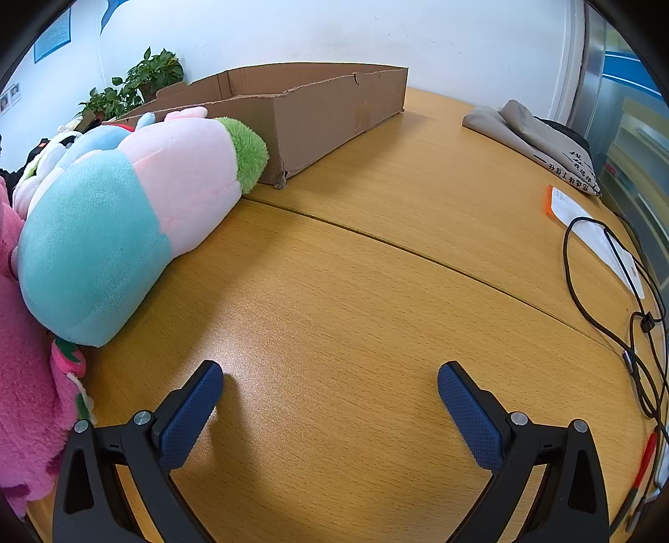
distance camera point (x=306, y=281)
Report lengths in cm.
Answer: 14.2 cm.
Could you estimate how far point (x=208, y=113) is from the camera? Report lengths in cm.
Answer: 15.4 cm.
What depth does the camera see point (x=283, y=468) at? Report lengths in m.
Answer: 0.085 m.
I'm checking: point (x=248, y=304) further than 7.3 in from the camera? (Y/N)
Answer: N.
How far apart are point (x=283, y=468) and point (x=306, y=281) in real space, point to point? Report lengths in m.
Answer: 0.096 m.
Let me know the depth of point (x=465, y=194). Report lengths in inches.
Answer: 7.8 in.
